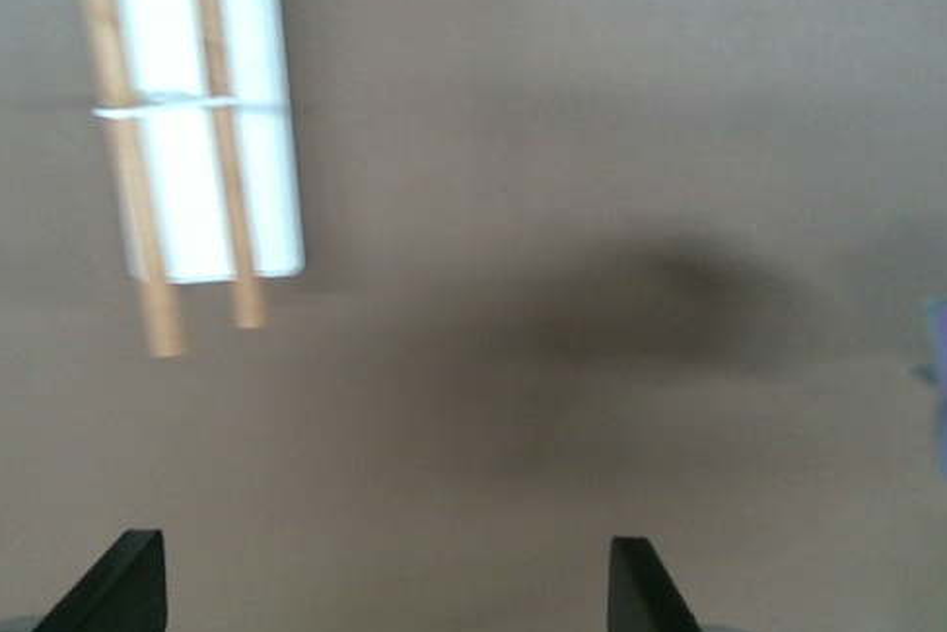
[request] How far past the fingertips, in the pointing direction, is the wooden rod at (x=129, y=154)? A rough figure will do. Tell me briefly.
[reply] That'd be 19 centimetres.
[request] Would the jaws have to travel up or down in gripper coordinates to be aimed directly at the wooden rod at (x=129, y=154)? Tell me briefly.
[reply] The gripper should go up.
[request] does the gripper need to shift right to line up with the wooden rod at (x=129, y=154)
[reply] No
